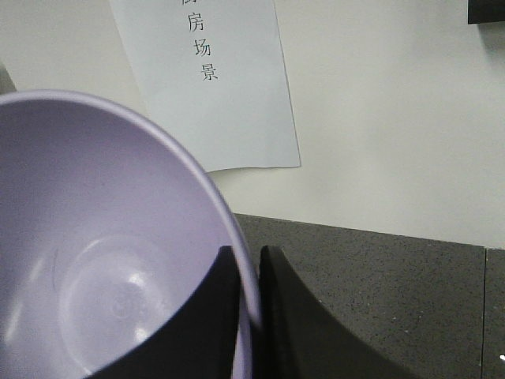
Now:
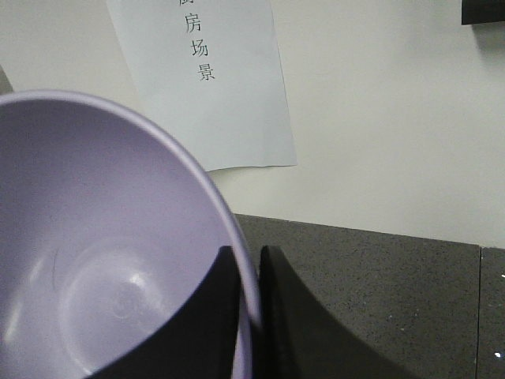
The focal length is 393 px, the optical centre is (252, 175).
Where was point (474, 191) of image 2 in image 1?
[479, 192]
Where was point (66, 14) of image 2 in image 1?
[69, 14]
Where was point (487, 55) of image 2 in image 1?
[492, 54]
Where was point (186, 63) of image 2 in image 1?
[189, 63]
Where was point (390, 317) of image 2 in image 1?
[394, 318]
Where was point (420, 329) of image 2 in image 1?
[424, 331]
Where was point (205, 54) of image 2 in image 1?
[208, 53]
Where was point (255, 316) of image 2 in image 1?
on the gripper
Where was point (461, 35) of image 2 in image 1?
[466, 34]
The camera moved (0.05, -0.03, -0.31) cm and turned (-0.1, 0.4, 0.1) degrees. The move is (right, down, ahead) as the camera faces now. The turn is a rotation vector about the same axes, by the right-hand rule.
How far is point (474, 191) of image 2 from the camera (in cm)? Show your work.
In image 1: (479, 192)
Lens distortion: small
Without the rotation = (479, 192) rotated by (0.1, -0.4, -0.1) degrees = (475, 191)
Shift in x = 475 − 474 = 1 px, too small to triangulate
Depth by eye ≈ 48.7 cm
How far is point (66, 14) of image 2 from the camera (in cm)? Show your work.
In image 1: (69, 14)
Lens distortion: small
Without the rotation = (69, 14) rotated by (0.1, -0.4, -0.1) degrees = (65, 13)
Shift in x = 65 − 66 = -1 px, too small to triangulate
Depth by eye ≈ 62.8 cm
